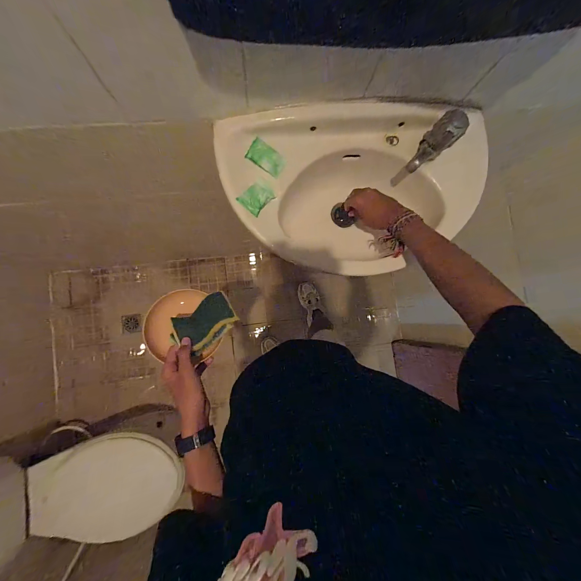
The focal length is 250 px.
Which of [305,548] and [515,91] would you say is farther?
[515,91]

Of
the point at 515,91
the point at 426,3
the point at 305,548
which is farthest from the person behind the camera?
the point at 515,91

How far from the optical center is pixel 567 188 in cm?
39.2

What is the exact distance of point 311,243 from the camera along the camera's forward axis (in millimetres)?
609

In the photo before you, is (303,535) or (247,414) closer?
(303,535)

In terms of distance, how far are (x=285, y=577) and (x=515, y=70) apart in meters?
0.75

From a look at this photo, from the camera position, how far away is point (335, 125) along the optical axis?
0.47 meters

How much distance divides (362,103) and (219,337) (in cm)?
48.6

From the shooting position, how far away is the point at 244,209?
0.44 m

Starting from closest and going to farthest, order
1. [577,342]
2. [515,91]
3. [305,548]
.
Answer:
[305,548], [577,342], [515,91]

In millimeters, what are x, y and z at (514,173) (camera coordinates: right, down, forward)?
(422, -221, 479)

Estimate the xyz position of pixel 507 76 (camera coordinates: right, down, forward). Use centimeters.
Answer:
(38.9, -38.3, 45.7)

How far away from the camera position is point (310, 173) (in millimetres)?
529

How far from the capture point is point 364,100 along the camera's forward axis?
1.453 feet

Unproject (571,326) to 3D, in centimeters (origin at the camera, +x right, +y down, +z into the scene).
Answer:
(45.3, 5.8, 41.1)

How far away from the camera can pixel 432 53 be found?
1.317 ft

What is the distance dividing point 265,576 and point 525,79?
74.4 cm

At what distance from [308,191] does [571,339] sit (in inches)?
20.84

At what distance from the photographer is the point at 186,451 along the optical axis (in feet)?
1.24

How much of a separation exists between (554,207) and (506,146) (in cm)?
15.7

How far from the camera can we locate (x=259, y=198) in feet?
1.48

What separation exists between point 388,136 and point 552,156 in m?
0.26

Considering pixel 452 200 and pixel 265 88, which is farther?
pixel 452 200
